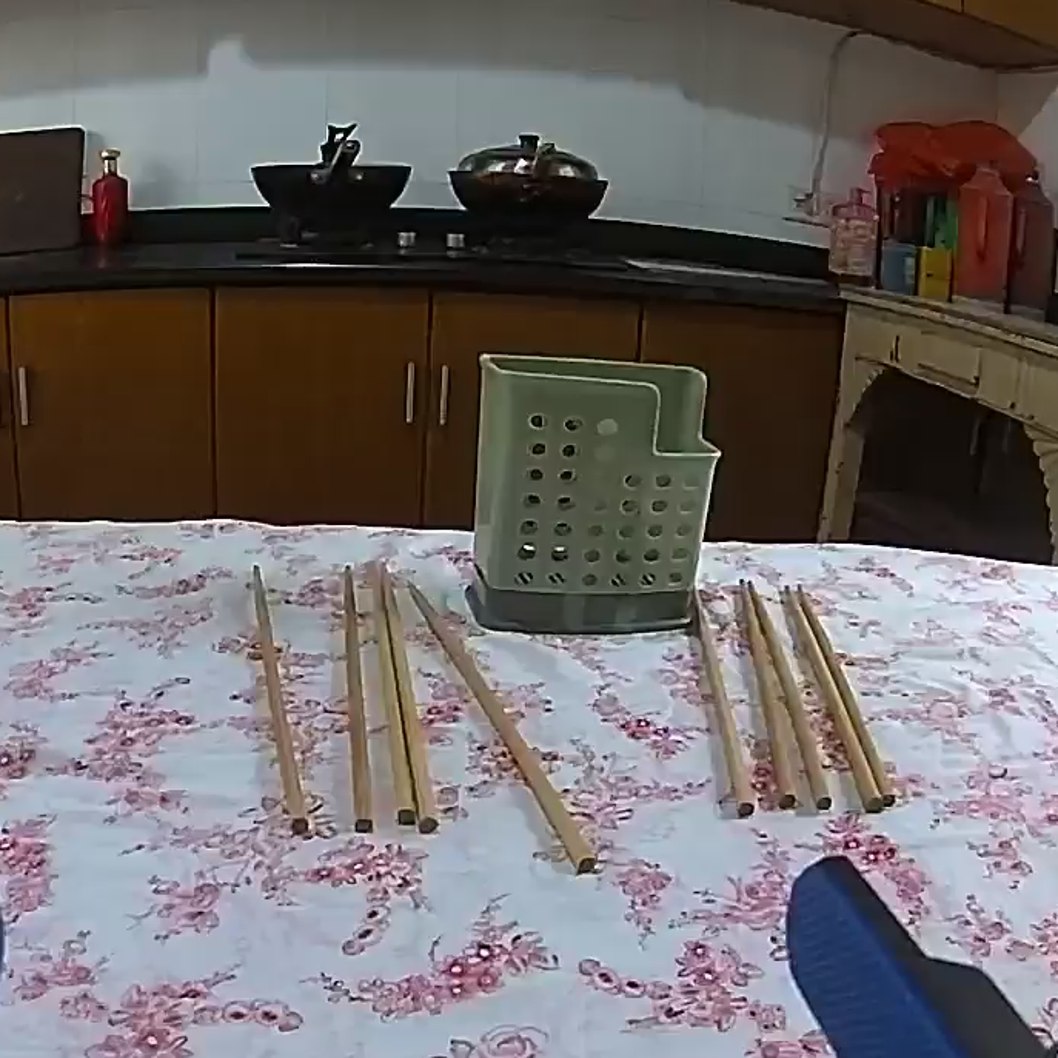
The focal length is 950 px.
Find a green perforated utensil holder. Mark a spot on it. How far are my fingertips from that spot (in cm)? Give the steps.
Where the fingertips would meet: pixel (399, 858), depth ~ 13.1 cm
Green perforated utensil holder: pixel (593, 496), depth ~ 49.8 cm
Ahead = object depth - fingertip depth = 49.8 - 13.1 = 36.7 cm
Right of the fingertips ~ 10.3 cm
Down from the fingertips ~ -9.6 cm
Total distance = sqrt(ahead**2 + right**2 + down**2) = sqrt(36.7**2 + 10.3**2 + (-9.6)**2) = 39.3 cm
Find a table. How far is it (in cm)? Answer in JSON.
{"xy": [97, 994], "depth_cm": 26.5}
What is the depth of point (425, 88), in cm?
192.6
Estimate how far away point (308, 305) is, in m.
1.578
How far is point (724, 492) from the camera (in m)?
1.744
